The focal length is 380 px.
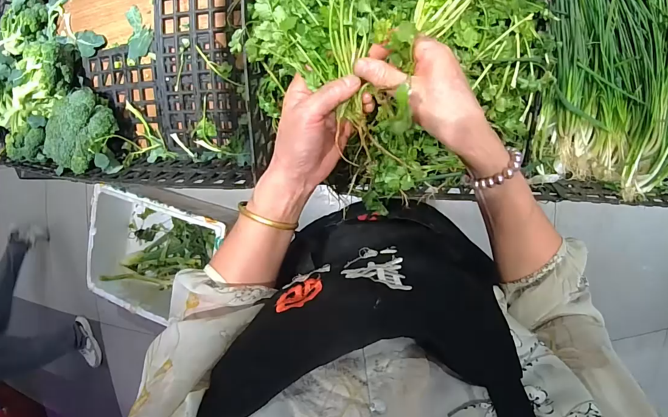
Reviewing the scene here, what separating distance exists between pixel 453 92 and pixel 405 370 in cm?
20.6

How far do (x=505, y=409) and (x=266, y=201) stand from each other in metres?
0.262

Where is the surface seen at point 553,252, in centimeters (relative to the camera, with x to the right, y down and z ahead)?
(20.3, 4.3, 30.4)

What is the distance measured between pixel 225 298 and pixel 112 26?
0.510 m

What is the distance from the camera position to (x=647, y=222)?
1187 mm

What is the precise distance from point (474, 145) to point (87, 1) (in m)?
0.668

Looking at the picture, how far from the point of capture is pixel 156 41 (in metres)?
0.496

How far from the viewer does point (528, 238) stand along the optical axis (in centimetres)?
30.2

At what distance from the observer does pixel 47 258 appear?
152.6 cm

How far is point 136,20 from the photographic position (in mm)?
492

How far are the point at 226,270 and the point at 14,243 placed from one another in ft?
5.245

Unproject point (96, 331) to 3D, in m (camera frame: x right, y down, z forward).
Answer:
(-1.148, 0.603, 1.479)

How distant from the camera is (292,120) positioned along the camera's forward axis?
31.7 cm

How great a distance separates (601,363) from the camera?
0.695ft

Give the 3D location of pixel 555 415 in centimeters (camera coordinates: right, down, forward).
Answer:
(12.7, 12.2, 16.5)

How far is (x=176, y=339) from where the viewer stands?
31.9 cm

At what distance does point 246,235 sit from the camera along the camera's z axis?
1.153 ft
